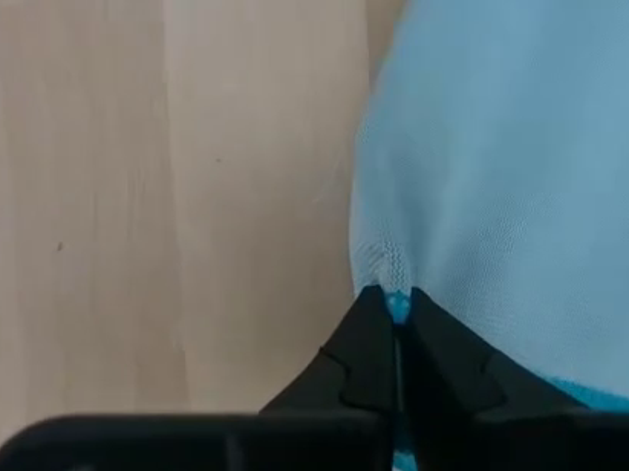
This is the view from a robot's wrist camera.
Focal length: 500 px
As far as I can tell, the spot at pixel (x=449, y=219) is 11.7 cm from the camera.
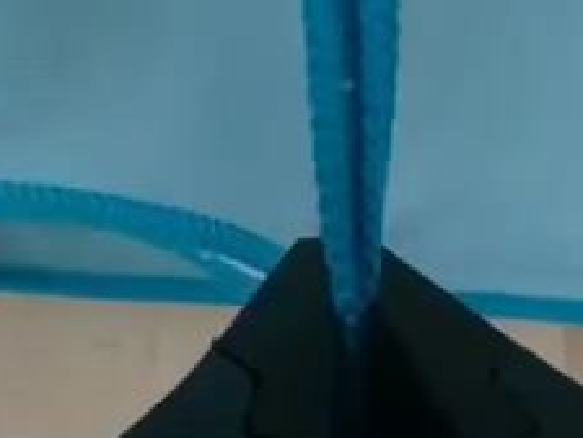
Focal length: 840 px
As far as I can tell, the spot at pixel (x=299, y=102) is 17.9 cm from the camera.
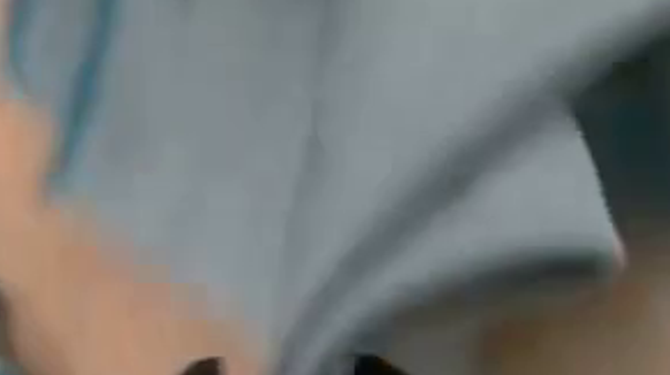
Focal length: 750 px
As far as I can tell, the spot at pixel (x=503, y=104) is 10.1 cm from the camera.
